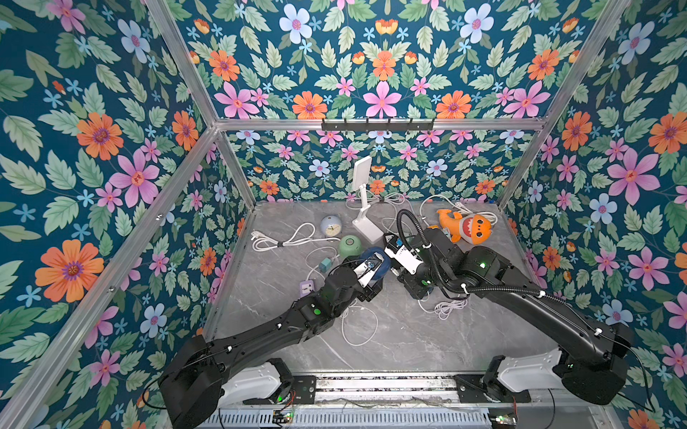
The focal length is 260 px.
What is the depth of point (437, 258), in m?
0.512
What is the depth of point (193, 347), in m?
0.431
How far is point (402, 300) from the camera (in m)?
0.922
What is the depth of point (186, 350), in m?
0.431
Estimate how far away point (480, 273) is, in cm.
45.1
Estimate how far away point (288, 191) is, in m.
1.219
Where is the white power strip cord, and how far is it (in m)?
(461, 207), 1.179 m
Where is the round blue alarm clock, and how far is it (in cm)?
(331, 225), 104.3 cm
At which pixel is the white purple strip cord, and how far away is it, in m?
(304, 233), 1.116 m
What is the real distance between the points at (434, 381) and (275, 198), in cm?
98.6
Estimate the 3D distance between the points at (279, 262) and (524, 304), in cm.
84.3
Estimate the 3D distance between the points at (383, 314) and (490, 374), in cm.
35.2
